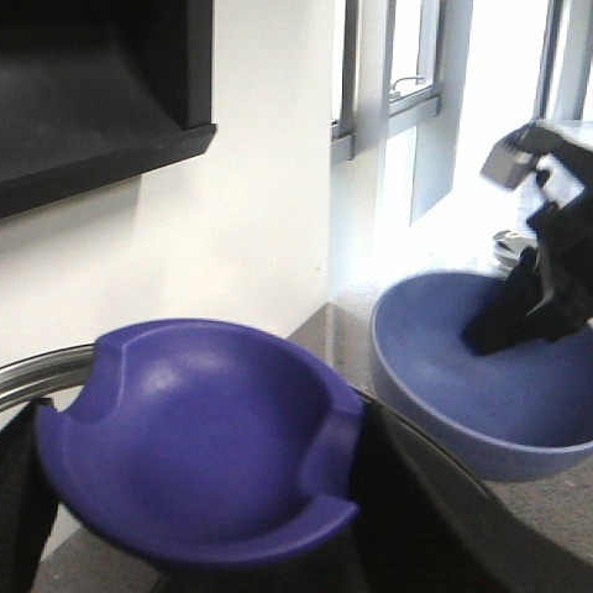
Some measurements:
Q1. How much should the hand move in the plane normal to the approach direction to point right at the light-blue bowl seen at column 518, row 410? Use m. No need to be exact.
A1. 0.21 m to the right and 0.16 m down

